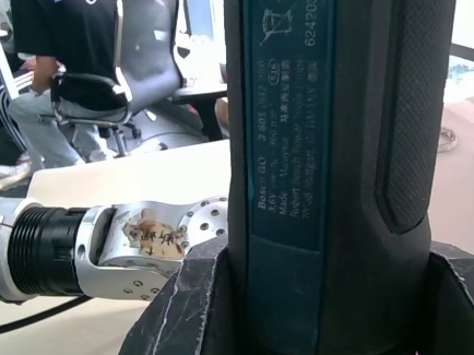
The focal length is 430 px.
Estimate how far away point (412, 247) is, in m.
0.072
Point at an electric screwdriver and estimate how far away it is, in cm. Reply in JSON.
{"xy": [339, 26], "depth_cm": 5.8}
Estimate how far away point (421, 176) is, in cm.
6.9
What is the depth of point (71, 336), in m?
0.339
